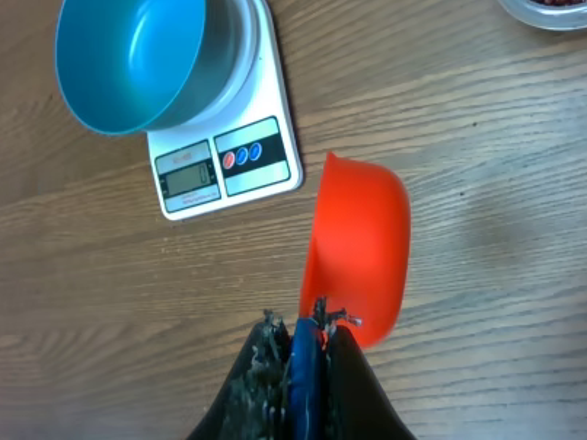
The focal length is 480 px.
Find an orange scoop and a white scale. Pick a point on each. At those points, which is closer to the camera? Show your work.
Orange scoop: pixel (360, 235), depth ~ 13.3 cm
White scale: pixel (225, 158), depth ~ 41.7 cm
Depths: 13.3 < 41.7
Closer: orange scoop
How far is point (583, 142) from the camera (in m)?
0.308
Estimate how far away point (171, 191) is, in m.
0.446
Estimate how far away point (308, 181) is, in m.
0.399
